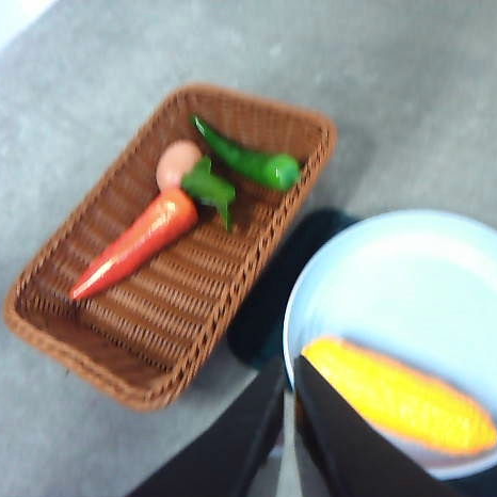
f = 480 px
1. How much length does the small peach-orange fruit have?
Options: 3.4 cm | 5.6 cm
5.6 cm
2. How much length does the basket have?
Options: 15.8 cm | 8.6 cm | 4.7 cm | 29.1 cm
29.1 cm
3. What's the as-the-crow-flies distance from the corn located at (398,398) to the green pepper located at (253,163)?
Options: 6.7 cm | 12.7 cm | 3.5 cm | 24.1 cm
24.1 cm
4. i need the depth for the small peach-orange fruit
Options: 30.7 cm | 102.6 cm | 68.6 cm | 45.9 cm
45.9 cm
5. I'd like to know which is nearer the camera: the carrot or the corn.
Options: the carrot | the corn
the corn
